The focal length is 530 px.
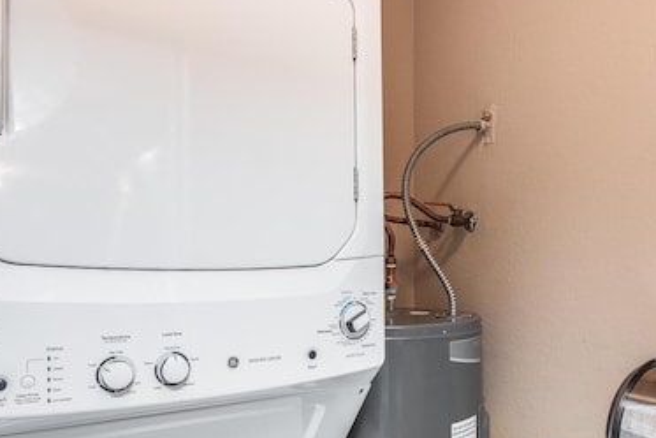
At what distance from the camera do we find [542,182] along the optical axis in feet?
4.64

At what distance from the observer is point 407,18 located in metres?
2.08

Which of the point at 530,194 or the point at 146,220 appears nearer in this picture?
the point at 146,220

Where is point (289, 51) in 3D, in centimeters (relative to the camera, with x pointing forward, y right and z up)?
(109, -7, 32)

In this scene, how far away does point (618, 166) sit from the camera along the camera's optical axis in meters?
1.21

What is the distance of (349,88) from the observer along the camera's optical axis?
1.16 m

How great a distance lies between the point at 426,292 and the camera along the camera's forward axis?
190 cm

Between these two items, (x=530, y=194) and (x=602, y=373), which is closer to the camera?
(x=602, y=373)

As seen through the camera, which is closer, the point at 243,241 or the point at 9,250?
the point at 9,250

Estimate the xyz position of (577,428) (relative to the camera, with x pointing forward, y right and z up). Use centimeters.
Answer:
(126, 64, -54)

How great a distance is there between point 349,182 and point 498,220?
641mm

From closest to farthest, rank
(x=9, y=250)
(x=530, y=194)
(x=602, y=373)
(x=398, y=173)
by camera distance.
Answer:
1. (x=9, y=250)
2. (x=602, y=373)
3. (x=530, y=194)
4. (x=398, y=173)

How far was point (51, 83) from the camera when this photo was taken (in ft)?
2.85

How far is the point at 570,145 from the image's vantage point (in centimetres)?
134

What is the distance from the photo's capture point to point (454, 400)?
1302 mm

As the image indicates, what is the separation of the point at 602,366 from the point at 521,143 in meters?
0.65

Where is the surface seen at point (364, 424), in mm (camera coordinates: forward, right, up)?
(1261, 93, -506)

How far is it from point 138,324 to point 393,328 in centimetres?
61

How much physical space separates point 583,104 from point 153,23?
1.00m

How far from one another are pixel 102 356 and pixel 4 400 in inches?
5.3

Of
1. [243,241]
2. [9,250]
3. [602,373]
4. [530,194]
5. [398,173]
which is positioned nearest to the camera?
[9,250]

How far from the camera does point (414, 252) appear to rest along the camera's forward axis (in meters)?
2.00

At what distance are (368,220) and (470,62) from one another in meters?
0.86
